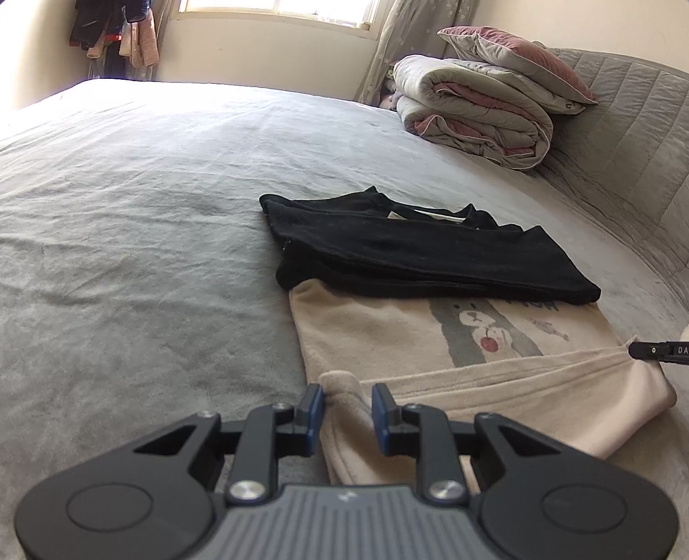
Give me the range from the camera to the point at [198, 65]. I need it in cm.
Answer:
It's roughly 192.6 centimeters from the lens.
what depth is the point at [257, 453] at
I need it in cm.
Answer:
Depth: 7.0 centimeters.
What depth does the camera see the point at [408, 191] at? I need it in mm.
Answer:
Roughly 492 millimeters.
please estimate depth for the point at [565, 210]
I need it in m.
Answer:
It's about 0.725 meters away.
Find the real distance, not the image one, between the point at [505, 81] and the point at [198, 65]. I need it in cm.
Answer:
About 208.1 centimeters, straight-line.
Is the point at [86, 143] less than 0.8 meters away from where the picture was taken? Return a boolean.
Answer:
true
